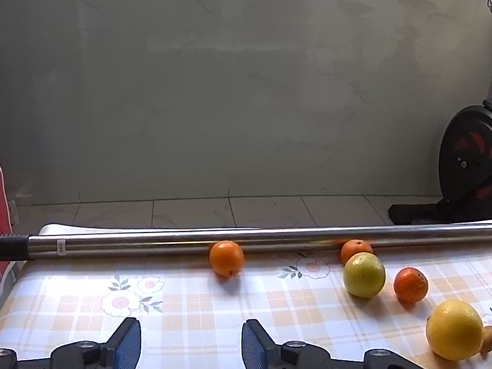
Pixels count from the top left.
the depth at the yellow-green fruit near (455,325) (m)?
0.274
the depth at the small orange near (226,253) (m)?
0.396
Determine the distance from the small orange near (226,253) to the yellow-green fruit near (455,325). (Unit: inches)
9.4
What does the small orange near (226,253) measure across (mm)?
36
